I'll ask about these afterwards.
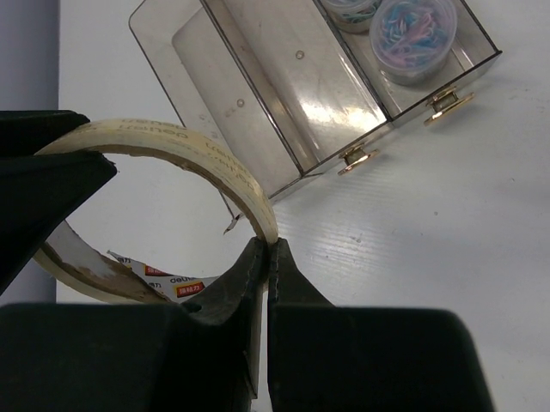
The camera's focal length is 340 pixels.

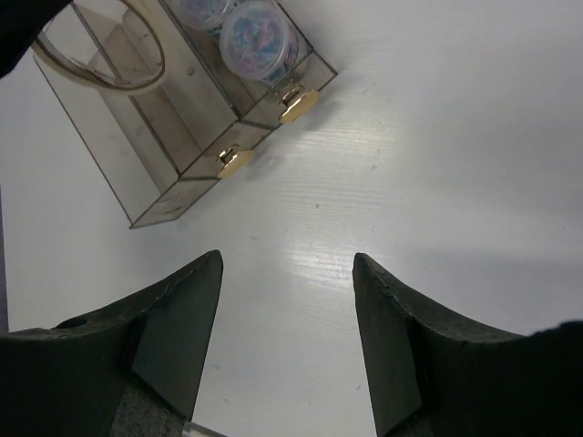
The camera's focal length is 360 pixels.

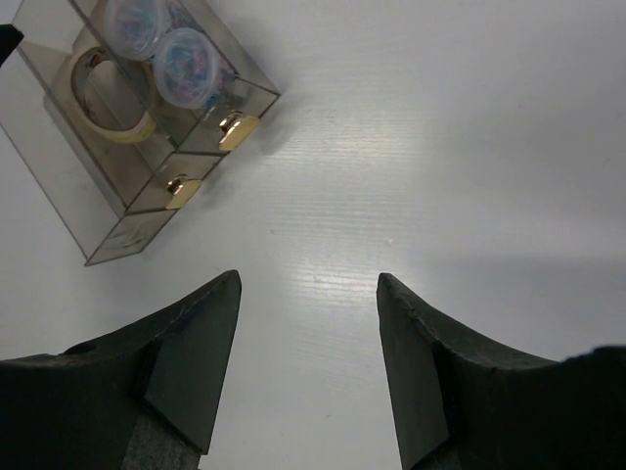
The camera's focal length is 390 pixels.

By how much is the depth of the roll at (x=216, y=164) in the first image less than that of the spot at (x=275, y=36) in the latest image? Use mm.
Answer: 207 millimetres.
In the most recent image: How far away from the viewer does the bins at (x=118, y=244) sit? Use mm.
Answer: 369 millimetres.
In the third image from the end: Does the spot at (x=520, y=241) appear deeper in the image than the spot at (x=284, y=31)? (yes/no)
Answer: No.
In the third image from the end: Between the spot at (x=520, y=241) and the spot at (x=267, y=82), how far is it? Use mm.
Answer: 268 millimetres.
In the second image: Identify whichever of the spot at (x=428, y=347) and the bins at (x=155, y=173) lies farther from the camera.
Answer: The bins at (x=155, y=173).
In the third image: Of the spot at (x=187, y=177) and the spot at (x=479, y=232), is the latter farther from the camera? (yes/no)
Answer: No.
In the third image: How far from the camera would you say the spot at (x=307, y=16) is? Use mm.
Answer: 310 millimetres.
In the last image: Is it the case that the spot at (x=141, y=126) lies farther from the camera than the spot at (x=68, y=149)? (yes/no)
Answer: No.
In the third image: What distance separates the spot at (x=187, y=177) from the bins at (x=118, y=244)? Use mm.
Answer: 99 millimetres.
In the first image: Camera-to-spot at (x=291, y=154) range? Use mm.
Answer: 282 millimetres.
